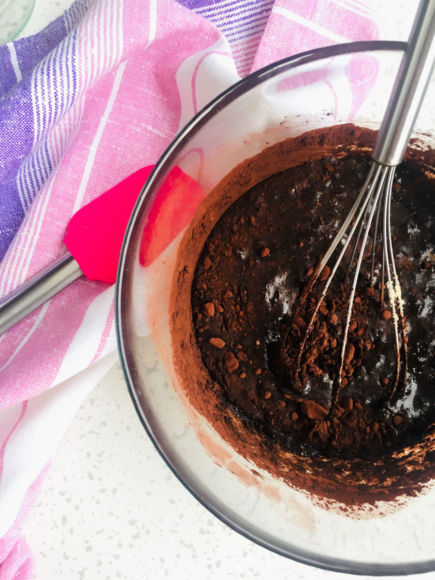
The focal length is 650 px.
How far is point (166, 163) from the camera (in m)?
0.317
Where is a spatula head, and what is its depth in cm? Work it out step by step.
Location: (116, 214)
Edge pixels: (73, 254), (198, 185)
Apparent span = √((198 − 73)² + (254 − 185)²) = 143 px
Physical span ≈ 7.8 cm
Depth = focal length × physical span ÷ apparent span = 650 × 7.8 ÷ 143 = 35.5 cm
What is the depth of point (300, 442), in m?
0.369
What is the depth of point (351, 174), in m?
0.370
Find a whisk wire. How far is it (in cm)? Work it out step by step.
Location: (356, 276)
Edge pixels: (335, 402), (380, 167)
Apparent span = √((380 − 335)² + (402 − 167)²) = 239 px
Physical span ≈ 12.5 cm
Depth = focal length × physical span ÷ apparent span = 650 × 12.5 ÷ 239 = 34.0 cm
